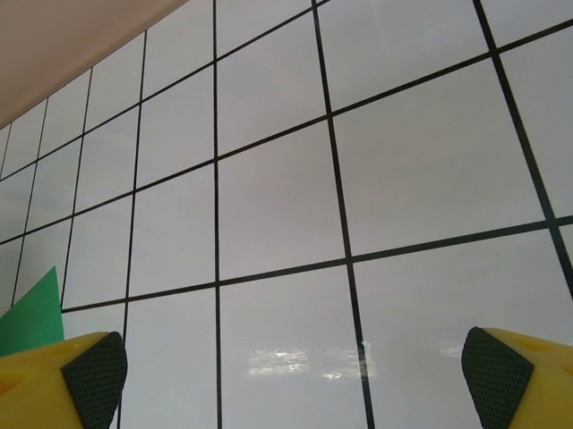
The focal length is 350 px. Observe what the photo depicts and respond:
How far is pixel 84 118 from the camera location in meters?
0.417

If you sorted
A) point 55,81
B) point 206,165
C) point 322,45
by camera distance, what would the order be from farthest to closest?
1. point 55,81
2. point 206,165
3. point 322,45

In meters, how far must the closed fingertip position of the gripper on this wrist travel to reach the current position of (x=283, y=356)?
0.130

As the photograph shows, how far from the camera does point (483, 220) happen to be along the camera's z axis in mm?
177

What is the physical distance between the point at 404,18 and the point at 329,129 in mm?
86

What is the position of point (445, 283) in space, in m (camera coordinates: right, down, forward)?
(0.081, 0.033, 0.178)

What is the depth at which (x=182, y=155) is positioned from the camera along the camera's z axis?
308 millimetres

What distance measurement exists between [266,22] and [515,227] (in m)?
0.246

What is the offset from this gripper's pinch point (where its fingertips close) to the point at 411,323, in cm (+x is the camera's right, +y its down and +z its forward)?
(6.3, 2.0, 8.9)

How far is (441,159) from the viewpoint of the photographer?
19.5 centimetres

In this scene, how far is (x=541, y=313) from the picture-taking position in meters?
0.156

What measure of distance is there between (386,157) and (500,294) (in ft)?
0.311

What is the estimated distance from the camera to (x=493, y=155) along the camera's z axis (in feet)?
0.596

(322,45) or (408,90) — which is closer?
(408,90)

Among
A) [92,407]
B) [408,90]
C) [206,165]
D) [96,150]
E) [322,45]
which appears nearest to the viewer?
[92,407]

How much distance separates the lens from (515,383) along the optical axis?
0.240ft

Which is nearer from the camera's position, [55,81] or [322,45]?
[322,45]

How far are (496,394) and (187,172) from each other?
26.9cm

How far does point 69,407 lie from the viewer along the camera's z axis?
2.81 inches

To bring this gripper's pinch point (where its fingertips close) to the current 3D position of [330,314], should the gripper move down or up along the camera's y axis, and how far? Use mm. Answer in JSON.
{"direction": "down", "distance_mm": 21}

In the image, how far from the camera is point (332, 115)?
9.39 inches

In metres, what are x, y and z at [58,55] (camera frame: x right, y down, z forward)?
(-0.297, -0.212, 0.457)

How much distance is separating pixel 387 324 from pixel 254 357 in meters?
0.087

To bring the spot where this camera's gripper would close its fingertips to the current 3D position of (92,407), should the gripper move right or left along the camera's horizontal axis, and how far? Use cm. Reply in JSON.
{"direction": "left", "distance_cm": 4.6}

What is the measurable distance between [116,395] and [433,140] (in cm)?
19.0

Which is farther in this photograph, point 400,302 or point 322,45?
point 322,45

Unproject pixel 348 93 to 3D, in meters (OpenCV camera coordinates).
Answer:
(0.042, -0.084, 0.236)
